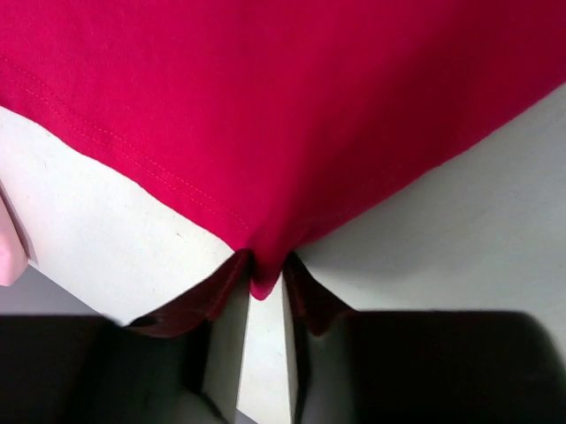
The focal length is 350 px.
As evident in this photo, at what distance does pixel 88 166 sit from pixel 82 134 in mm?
26

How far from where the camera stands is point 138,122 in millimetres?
132

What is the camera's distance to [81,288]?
0.314m

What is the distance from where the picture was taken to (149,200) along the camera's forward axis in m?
0.167

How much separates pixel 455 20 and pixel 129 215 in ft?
0.553

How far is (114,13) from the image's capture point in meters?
0.104

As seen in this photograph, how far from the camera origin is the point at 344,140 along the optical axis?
3.84 inches

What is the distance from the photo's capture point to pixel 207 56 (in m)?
0.100

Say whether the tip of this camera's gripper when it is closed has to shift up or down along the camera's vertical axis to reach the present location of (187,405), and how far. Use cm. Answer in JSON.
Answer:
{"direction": "down", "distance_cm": 1.9}

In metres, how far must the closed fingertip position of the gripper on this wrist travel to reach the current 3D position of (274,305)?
0.043

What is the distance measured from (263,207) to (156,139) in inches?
1.95

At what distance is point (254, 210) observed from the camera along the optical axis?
135mm

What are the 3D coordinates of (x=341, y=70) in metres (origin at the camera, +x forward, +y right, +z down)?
(0.086, 0.016, -0.037)

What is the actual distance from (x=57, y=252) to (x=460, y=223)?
289mm

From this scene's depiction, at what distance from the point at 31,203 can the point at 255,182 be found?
0.194m

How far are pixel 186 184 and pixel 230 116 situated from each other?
0.143 ft

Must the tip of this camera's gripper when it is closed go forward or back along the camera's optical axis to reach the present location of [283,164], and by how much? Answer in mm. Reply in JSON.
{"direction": "back", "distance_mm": 36}

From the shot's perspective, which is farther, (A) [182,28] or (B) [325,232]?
(B) [325,232]

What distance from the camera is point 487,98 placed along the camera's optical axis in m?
0.077

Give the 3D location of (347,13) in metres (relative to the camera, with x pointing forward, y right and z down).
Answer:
(0.077, 0.015, -0.046)

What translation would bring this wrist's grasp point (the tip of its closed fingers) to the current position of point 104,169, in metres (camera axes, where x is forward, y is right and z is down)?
(0.016, -0.079, -0.040)

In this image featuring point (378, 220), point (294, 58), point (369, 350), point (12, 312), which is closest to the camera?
point (369, 350)

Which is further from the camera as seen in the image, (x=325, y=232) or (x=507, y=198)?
(x=325, y=232)

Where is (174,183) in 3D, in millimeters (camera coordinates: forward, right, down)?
(146, -44, -14)

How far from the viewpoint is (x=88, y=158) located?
6.54 inches

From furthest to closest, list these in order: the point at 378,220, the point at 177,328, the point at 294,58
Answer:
the point at 378,220 > the point at 294,58 > the point at 177,328

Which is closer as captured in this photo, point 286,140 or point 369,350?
point 369,350
